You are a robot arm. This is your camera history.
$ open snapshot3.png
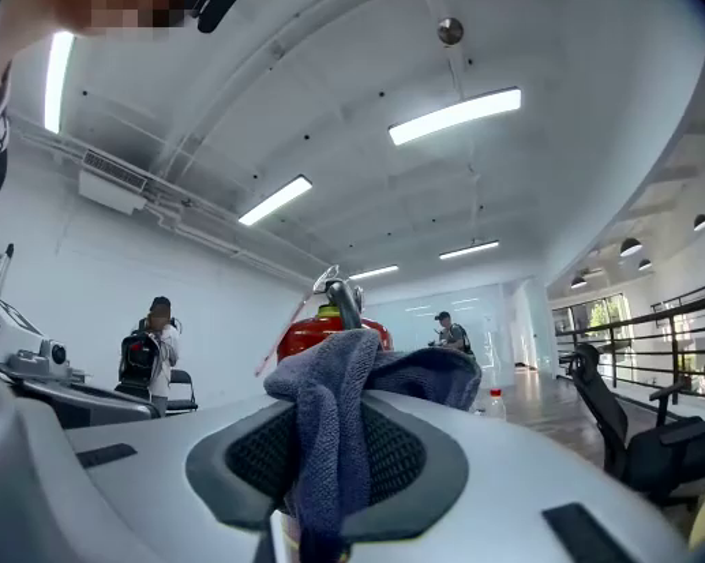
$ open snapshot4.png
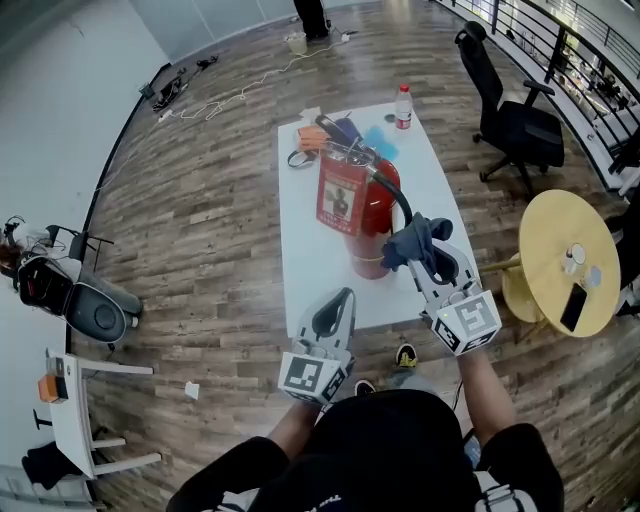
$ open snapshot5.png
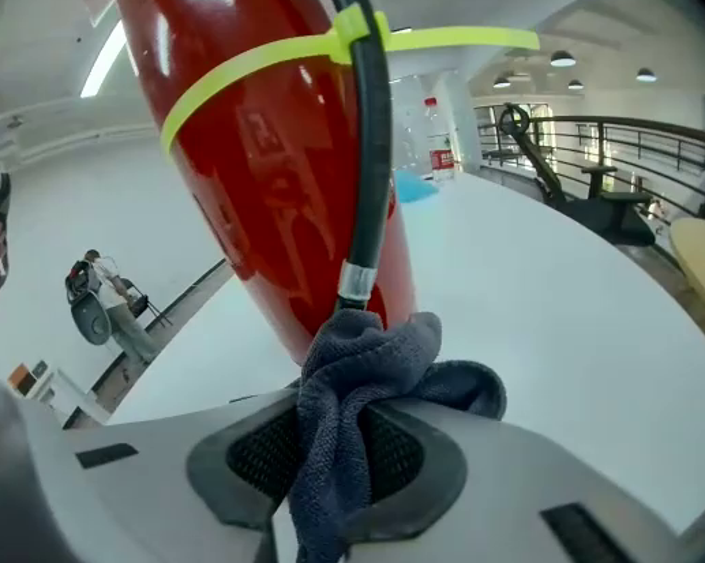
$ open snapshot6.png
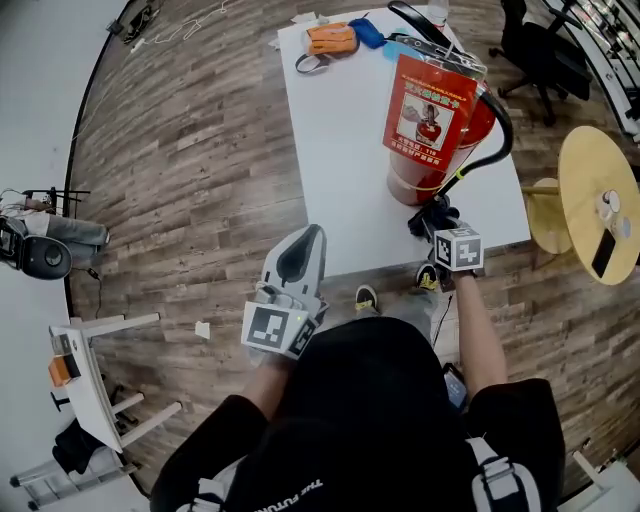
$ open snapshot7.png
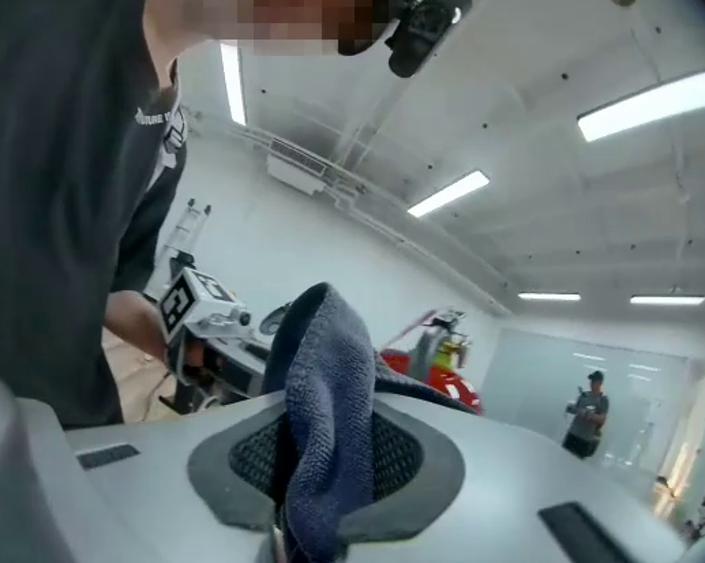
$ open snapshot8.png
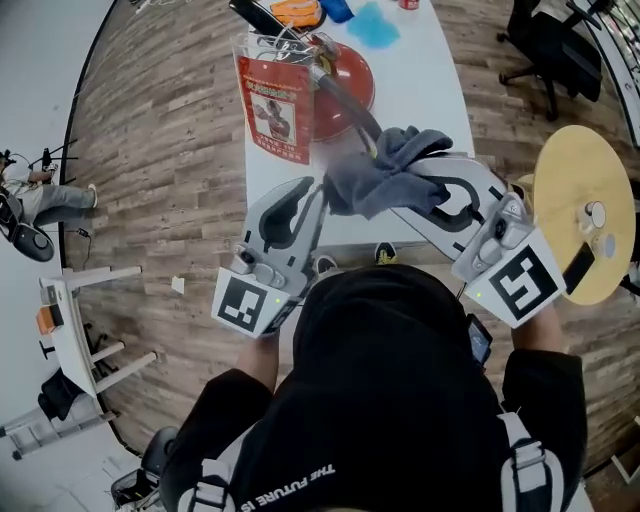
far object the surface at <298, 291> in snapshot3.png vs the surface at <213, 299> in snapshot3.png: the surface at <298, 291> in snapshot3.png
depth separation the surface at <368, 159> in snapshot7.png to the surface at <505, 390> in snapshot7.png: 0.80m
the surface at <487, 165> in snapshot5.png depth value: 4.02m
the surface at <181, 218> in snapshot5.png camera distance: 2.96m
